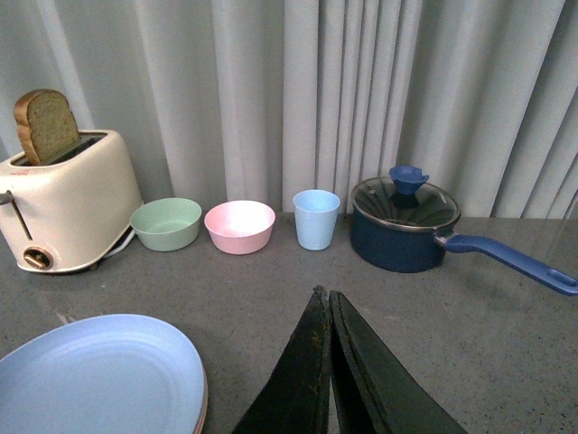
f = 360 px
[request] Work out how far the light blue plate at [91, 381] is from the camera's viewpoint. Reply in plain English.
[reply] Relative to the camera, the light blue plate at [91, 381] sits at a depth of 0.377m.
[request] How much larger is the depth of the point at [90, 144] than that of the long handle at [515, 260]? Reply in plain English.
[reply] Relative to the long handle at [515, 260], the point at [90, 144] is further back by 0.170m.
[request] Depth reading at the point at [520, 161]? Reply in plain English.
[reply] Measured from the camera, the point at [520, 161] is 0.635m away.
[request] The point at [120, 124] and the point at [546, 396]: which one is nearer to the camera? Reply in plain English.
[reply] Comparing the point at [120, 124] and the point at [546, 396], the smaller distance from the camera belongs to the point at [546, 396].
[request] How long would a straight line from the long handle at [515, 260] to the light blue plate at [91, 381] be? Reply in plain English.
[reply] Going straight from the long handle at [515, 260] to the light blue plate at [91, 381] covers 0.497m.
